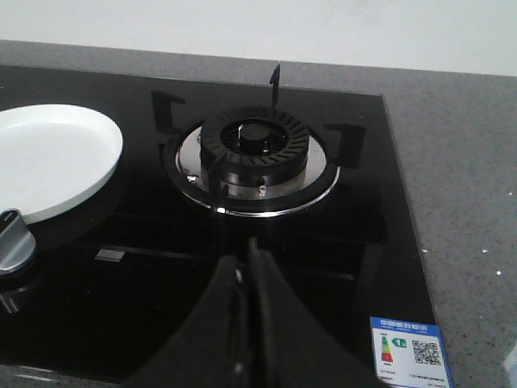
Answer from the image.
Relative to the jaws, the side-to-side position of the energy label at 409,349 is 10.9 centimetres to the right.
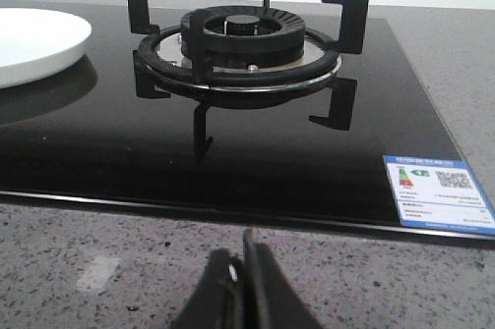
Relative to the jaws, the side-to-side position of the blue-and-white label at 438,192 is 10.3 centimetres to the right.
